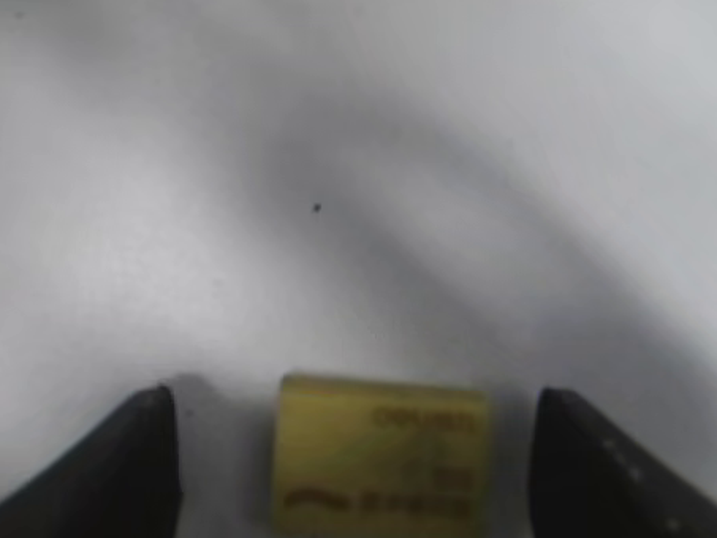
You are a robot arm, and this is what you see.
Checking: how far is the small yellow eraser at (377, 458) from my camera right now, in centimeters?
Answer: approx. 11.8cm
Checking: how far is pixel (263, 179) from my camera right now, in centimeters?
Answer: approx. 12.6cm
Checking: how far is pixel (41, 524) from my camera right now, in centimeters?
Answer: approx. 8.1cm
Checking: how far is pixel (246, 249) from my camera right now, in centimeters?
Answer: approx. 12.7cm
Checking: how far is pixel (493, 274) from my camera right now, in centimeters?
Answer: approx. 13.0cm
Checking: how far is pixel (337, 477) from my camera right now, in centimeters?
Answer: approx. 11.8cm
